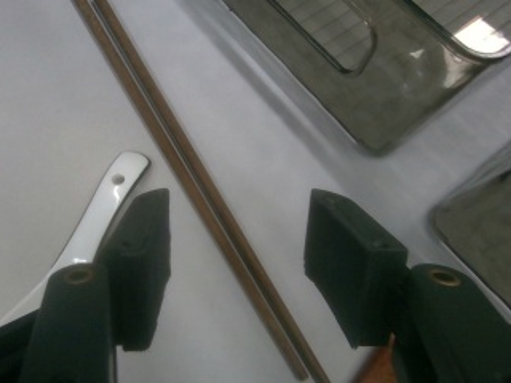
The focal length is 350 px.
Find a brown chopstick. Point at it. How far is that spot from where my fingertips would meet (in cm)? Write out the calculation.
Where the fingertips would meet: pixel (234, 218), depth ≈ 11.2 cm
Brown chopstick: pixel (163, 126), depth ≈ 18.6 cm
Ahead = object depth − fingertip depth = 18.6 − 11.2 = 7.4 cm
Right of the fingertips ≈ -3.2 cm
Down from the fingertips ≈ -4.4 cm
Total distance = √(ahead² + right² + down²) = √(7.4² + (-3.2)² + (-4.4)²) = 9.2 cm
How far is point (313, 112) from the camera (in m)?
0.19
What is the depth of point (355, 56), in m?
0.15
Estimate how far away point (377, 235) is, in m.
0.08
